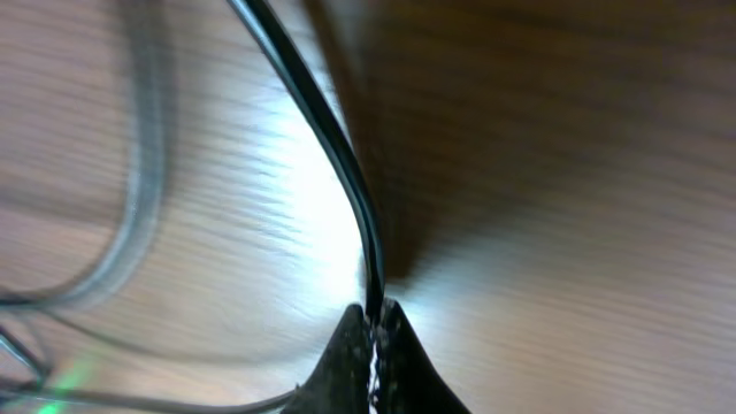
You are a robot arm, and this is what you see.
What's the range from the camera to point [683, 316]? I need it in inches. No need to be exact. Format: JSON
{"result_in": 3}
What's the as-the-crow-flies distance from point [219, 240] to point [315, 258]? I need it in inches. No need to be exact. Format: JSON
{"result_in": 1}
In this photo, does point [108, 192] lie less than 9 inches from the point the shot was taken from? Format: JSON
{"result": true}
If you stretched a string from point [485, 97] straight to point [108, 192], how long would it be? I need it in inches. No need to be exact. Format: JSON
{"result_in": 4}
